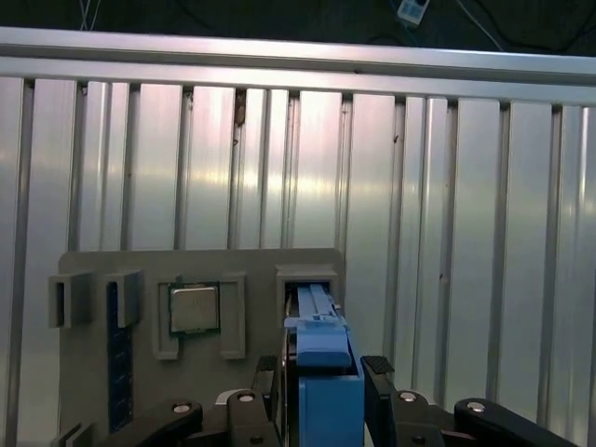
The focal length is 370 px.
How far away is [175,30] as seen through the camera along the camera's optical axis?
1.116 meters

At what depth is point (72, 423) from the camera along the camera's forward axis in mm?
265

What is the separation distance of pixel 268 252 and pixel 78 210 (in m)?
0.149

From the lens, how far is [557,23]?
1.129 metres

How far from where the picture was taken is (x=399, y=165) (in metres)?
0.280

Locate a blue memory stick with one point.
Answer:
(115,364)

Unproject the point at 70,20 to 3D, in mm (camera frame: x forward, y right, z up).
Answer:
(1121, -696, 640)

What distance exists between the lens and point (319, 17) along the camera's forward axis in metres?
1.115

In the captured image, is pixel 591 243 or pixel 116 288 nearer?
pixel 116 288

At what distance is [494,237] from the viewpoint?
10.91 inches

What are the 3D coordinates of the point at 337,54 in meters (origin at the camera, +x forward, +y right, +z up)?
(0.275, 0.031, 0.131)

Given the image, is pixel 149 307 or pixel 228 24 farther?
pixel 228 24

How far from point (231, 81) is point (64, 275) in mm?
180

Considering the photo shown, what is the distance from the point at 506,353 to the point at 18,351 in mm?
367

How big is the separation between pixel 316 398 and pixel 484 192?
0.227m

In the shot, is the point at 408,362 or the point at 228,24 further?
the point at 228,24

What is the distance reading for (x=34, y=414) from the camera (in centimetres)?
27.3

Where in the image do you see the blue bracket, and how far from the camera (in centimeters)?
(326,373), 11.7 centimeters

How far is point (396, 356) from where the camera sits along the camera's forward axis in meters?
0.275

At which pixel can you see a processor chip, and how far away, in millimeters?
(194,310), 257 millimeters
